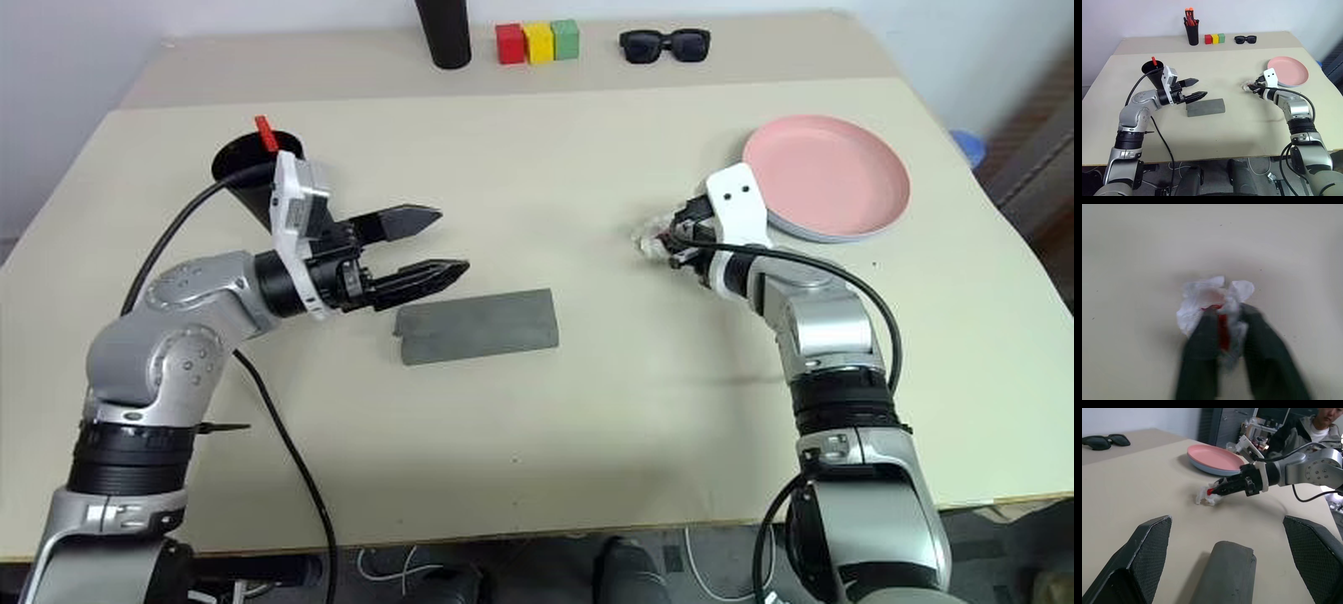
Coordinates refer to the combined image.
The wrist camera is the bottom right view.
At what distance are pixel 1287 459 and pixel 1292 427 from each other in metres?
1.175

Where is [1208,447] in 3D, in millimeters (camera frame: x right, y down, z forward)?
(-17, -224, 607)

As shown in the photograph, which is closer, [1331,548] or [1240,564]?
[1331,548]

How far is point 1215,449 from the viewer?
61.3 cm

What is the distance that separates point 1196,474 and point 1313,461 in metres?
0.279

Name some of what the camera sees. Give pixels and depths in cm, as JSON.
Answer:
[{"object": "light blue plate", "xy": [1213, 470], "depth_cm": 45.6}]

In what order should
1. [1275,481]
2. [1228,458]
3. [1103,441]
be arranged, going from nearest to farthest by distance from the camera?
[1275,481], [1103,441], [1228,458]

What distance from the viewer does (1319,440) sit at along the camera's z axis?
1.206 m

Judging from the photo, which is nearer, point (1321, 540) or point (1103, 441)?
point (1321, 540)

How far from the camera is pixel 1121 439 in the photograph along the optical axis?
520 millimetres

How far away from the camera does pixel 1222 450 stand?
2.006 ft

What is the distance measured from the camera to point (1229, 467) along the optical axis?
0.543 m

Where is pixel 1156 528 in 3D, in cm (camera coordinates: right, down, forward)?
(-2.8, 1.1, 8.1)

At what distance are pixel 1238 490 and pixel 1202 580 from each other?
0.203 metres

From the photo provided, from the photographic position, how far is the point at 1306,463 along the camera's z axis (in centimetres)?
28.8

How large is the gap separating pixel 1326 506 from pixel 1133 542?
519 mm

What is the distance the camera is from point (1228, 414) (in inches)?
44.80

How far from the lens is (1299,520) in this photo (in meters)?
0.086
